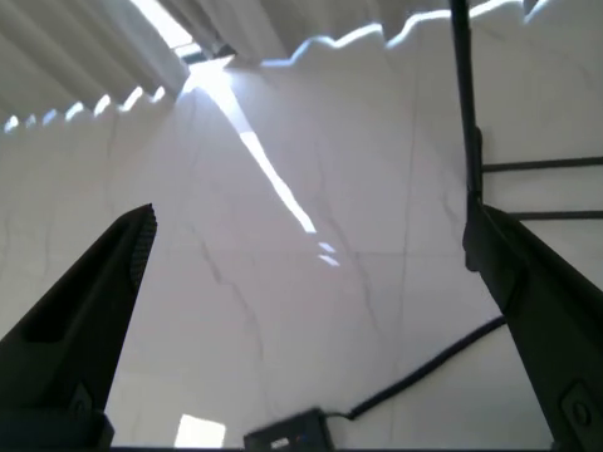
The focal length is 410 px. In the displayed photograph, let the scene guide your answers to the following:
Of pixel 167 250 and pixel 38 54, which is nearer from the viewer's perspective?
pixel 167 250

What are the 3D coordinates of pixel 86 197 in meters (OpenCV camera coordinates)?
(-0.915, -0.121, 1.686)

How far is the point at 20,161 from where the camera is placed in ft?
6.505

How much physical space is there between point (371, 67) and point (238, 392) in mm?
1120

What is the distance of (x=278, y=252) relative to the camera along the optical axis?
49.11 inches

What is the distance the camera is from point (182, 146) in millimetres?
1599

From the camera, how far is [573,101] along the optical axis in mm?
1112

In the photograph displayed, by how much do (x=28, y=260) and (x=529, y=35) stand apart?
78.63 inches

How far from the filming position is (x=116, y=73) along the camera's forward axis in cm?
174.1

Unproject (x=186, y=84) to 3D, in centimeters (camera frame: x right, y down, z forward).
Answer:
(-49.6, -61.1, 174.0)

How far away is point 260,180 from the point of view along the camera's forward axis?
1.391m

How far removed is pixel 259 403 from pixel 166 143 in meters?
1.082

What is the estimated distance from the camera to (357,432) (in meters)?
0.959

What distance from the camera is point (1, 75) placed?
1814mm

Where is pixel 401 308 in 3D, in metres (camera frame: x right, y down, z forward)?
(0.250, 0.207, 1.049)

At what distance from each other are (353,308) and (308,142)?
0.587m

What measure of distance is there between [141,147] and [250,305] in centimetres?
91.4

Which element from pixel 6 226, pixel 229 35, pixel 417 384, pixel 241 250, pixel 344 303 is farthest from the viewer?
pixel 6 226

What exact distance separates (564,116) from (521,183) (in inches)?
8.81

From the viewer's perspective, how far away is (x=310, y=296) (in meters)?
1.150

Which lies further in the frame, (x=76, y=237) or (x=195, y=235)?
(x=76, y=237)

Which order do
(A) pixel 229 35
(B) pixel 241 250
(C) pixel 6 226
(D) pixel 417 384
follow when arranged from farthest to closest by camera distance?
(C) pixel 6 226 > (A) pixel 229 35 > (B) pixel 241 250 > (D) pixel 417 384

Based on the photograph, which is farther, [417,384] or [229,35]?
[229,35]
